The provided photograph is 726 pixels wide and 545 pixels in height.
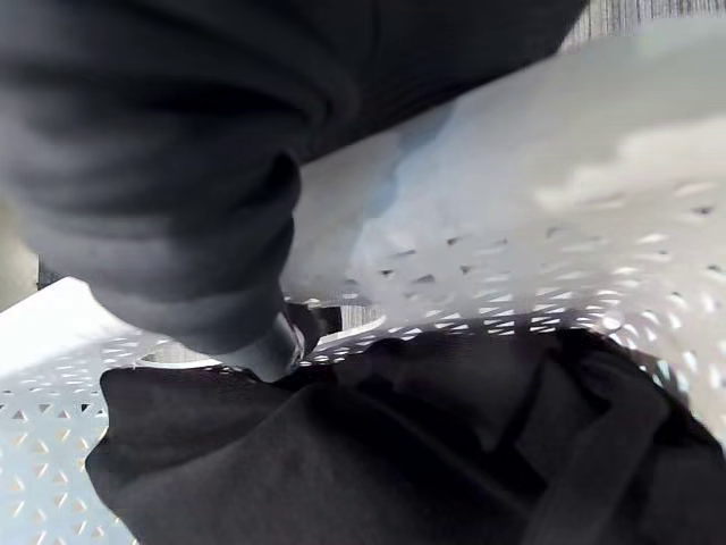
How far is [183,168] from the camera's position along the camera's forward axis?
0.039 metres

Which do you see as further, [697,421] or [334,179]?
[697,421]

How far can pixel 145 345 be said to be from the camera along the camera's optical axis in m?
0.124

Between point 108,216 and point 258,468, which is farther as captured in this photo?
point 258,468

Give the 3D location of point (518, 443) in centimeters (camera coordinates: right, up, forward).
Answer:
(6.6, -6.1, 13.5)

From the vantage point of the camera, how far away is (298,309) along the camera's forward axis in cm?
10.8

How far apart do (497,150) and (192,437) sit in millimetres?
162

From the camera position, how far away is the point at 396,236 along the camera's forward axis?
0.072 metres

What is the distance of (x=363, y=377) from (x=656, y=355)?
0.116 m

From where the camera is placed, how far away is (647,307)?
11.6cm

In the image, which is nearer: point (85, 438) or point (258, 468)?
point (258, 468)

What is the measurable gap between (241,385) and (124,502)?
0.070 metres

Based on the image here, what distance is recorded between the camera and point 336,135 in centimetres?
6.1

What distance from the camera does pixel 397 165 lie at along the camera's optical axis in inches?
2.45

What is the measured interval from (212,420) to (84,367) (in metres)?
0.059

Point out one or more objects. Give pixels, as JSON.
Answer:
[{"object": "black garment", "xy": [397, 455]}]

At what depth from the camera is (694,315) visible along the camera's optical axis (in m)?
0.101

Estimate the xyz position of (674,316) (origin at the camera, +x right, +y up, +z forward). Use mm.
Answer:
(103, -9, 109)
